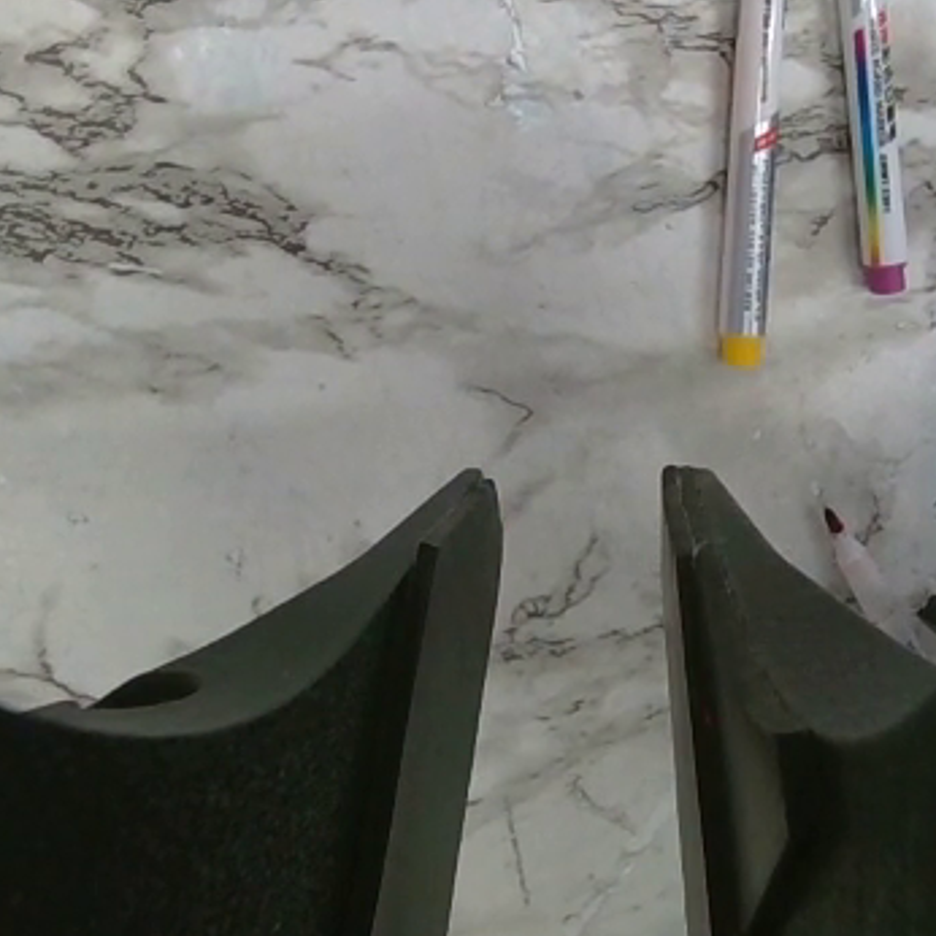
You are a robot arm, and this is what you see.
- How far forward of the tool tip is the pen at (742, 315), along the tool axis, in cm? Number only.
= 8.0
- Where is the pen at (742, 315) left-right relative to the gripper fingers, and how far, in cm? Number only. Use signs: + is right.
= 3.3
